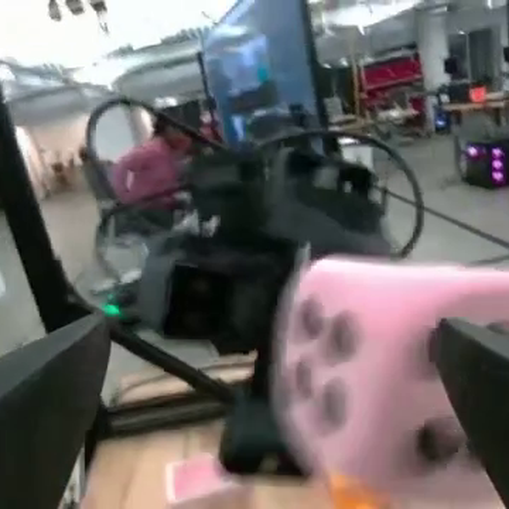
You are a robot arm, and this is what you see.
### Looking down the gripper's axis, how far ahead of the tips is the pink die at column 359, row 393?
1.6 centimeters

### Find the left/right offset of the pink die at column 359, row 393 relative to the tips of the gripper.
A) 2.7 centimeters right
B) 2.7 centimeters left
A)

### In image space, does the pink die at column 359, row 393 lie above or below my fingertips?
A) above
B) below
B)

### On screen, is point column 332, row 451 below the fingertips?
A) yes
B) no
A)

